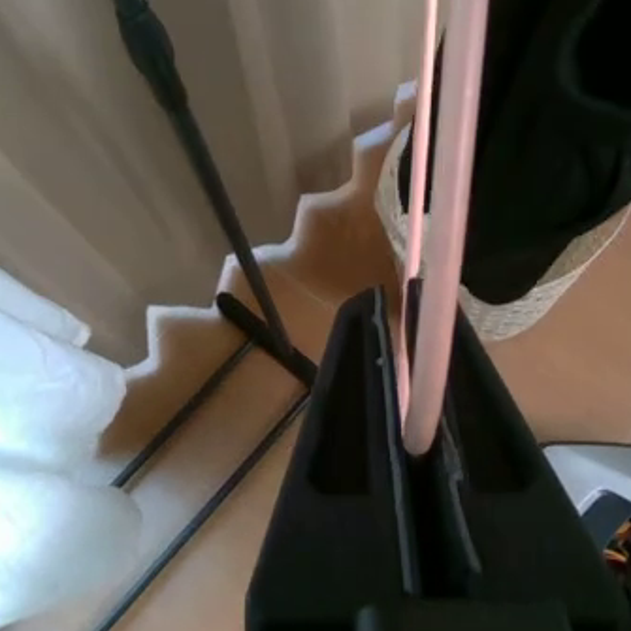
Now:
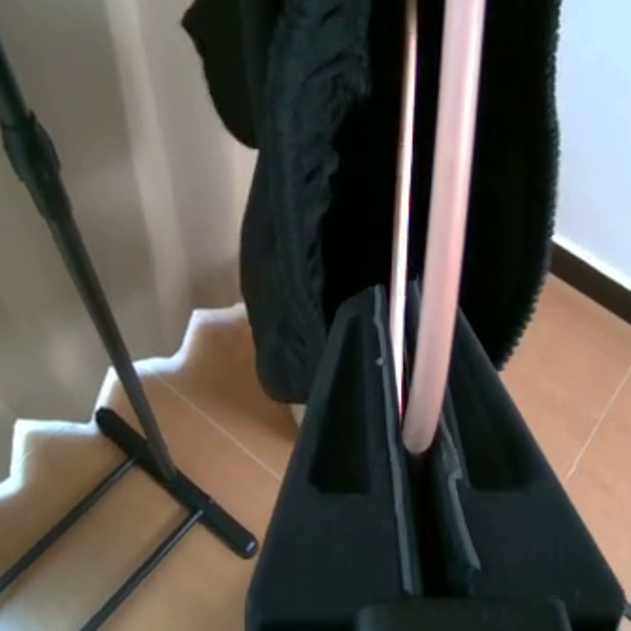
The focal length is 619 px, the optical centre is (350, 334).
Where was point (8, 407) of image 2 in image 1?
[140, 295]
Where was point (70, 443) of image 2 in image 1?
[196, 326]
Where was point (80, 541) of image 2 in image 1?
[212, 414]
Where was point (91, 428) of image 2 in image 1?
[213, 312]
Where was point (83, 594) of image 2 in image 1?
[220, 459]
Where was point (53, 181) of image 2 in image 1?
[169, 71]
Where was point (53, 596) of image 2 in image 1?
[194, 460]
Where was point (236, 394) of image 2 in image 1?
[345, 277]
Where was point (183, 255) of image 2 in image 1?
[287, 138]
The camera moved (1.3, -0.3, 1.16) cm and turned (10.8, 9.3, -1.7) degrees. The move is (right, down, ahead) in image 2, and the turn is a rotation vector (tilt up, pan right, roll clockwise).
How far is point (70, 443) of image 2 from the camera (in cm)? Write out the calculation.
In image 1: (196, 326)
Lens distortion: small
Without the rotation = (196, 326) rotated by (-10.8, -9.3, 1.7) degrees = (79, 440)
Parallax in x = 79 - 70 = 9 px, too small to triangulate
Estimated depth ≈ 119.5 cm
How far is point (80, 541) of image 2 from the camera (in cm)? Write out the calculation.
In image 1: (212, 414)
Lens distortion: small
Without the rotation = (212, 414) rotated by (-10.8, -9.3, 1.7) degrees = (88, 539)
Parallax in x = 88 - 80 = 8 px, too small to triangulate
Estimated depth ≈ 110.2 cm
